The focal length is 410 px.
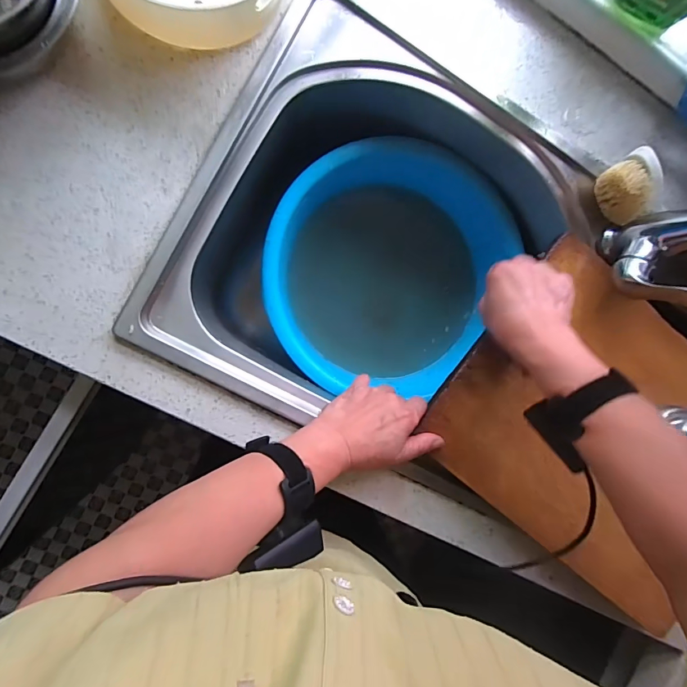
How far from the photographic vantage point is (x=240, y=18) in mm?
403

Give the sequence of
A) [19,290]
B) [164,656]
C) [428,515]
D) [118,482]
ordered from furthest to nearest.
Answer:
[118,482] → [428,515] → [19,290] → [164,656]

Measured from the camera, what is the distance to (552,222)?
1.644 feet

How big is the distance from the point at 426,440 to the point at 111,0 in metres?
0.520

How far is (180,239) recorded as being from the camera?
40.4cm

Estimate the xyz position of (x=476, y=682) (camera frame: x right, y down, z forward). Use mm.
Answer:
(62, 159, 193)

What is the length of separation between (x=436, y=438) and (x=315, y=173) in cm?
33.9

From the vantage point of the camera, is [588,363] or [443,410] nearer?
[588,363]

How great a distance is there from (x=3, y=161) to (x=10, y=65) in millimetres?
86

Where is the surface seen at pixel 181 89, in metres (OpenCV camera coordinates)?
(-0.159, -0.248, 0.401)

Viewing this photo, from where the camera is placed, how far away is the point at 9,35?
0.317 metres

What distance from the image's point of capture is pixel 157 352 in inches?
15.82

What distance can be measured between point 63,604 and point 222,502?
108 mm

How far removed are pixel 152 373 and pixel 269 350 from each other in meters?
0.188

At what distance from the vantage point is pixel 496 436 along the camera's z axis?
45.2 cm

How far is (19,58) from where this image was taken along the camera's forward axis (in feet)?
1.095

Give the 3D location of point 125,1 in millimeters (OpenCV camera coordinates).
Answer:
(-206, -323, 387)

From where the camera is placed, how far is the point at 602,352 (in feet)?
1.521

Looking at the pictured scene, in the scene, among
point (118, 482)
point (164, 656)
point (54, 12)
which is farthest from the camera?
point (118, 482)

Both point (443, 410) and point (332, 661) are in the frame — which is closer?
point (332, 661)

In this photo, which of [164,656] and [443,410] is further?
[443,410]

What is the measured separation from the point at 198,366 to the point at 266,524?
0.174 metres

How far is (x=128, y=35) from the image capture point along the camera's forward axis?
1.280 ft
